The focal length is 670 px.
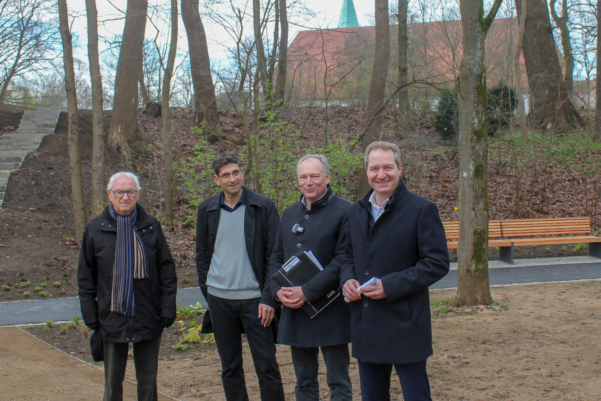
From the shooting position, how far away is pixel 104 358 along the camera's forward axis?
424cm

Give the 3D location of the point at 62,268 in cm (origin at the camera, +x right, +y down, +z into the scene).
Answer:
(-370, 105, 1060)

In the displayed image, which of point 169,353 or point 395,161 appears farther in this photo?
point 169,353

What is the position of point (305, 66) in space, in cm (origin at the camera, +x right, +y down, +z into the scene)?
(16, -427, 2146)

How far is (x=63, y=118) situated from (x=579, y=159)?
14660mm

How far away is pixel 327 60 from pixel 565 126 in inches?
308

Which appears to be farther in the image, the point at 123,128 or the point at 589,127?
the point at 589,127

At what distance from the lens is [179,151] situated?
57.6 feet

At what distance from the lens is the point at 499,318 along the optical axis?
23.8 feet

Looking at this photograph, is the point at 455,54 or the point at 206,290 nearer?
the point at 206,290

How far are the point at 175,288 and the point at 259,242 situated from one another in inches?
25.0

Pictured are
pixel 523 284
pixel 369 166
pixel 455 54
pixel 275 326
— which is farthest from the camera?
pixel 455 54

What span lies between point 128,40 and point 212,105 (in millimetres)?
2561

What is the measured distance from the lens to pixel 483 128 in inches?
306

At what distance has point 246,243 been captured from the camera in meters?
4.15

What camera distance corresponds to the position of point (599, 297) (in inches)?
332

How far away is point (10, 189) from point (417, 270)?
1256cm

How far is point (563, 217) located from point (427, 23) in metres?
17.1

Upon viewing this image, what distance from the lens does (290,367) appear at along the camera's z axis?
5.81 meters

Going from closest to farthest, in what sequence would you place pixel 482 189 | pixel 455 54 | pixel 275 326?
1. pixel 275 326
2. pixel 482 189
3. pixel 455 54

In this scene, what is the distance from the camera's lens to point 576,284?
373 inches

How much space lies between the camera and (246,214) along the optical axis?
13.7ft

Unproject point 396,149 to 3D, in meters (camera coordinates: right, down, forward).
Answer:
(0.50, -0.27, 3.48)
